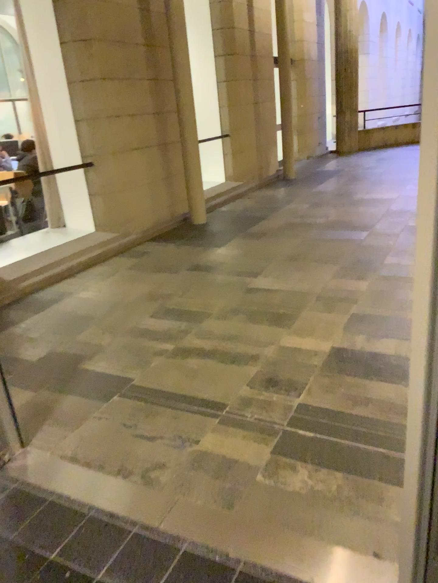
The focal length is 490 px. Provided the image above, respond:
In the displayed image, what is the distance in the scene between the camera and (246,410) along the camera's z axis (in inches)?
91.6

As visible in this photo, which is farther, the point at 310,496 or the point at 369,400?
the point at 369,400

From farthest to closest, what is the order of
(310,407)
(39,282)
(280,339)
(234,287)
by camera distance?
(39,282) → (234,287) → (280,339) → (310,407)

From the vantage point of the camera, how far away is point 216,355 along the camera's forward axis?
2.85 meters

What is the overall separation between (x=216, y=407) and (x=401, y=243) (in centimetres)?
288

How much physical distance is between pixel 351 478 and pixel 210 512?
21.6 inches

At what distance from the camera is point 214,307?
139 inches

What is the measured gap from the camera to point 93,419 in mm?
2357

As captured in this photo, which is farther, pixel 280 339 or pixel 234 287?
pixel 234 287

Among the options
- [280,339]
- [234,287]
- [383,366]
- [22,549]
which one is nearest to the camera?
[22,549]

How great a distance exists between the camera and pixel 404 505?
115 centimetres

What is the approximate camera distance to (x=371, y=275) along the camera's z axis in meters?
3.87

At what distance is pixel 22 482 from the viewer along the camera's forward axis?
1.98m

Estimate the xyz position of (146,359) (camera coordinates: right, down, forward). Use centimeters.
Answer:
(-42, 44, 288)

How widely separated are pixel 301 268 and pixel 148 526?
9.24ft

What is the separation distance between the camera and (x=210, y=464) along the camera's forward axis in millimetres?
1989

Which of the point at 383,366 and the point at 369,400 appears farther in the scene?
the point at 383,366

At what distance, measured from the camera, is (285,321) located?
3.22 meters

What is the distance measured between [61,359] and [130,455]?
1115 mm

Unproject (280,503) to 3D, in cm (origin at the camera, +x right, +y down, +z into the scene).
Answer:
(23, 79, 176)

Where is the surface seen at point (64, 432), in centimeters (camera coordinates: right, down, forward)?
(-72, 69, 227)

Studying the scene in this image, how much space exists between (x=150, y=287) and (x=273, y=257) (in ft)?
3.95

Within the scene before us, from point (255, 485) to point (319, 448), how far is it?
0.33 metres
